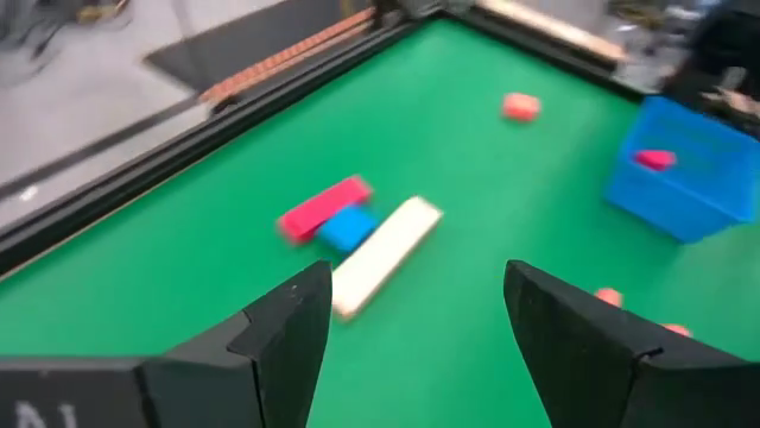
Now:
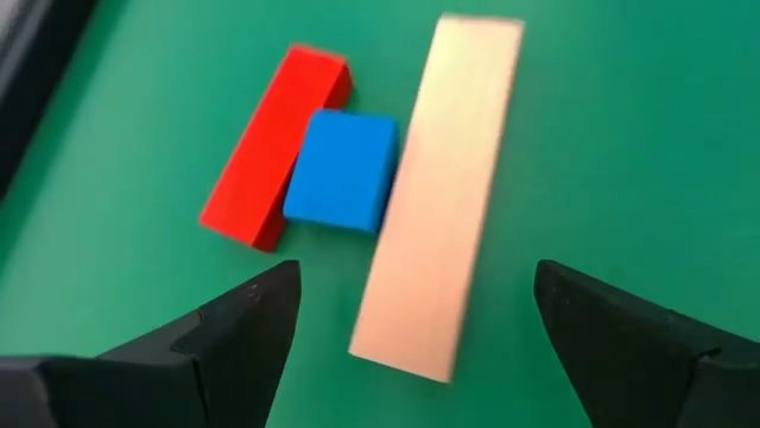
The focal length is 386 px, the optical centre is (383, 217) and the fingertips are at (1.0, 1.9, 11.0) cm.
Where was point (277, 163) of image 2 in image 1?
[322, 214]
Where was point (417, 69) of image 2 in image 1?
[395, 208]
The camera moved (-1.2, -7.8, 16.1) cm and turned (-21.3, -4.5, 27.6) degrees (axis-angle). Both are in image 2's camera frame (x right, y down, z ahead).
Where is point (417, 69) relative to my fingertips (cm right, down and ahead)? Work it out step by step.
Match in image 1: (395, 208)
Lens distortion: small
Corrected for the turn = (395, 208) rotated by (21.3, 4.5, -27.6) degrees = (385, 49)
Disparity in x = 385 - 417 = -32 px
Pixels from centre = 385 - 383 = 2 px
Depth = (focal length × move right - pixels from centre × move ahead) / disparity = (386 × (-1.2) - 2 × 16.1) / (-32) = (-463.2 - 32.2) / (-32) = -495.4 / (-32) = 15.5 cm
Right of the camera = (x - centre x) × depth / focal length = (417 - 383) × 15.5 / 386 = 1.4 cm
Down from the camera = (y - centre y) × depth / focal length = (69 - 217) × 15.5 / 386 = -5.9 cm
Offset = (right, down, depth) - fingertips = (1.4, -5.9, 15.5) - (1.0, 1.9, 11.0) = (0.4, -7.8, 4.5) cm
Between the fingers? no
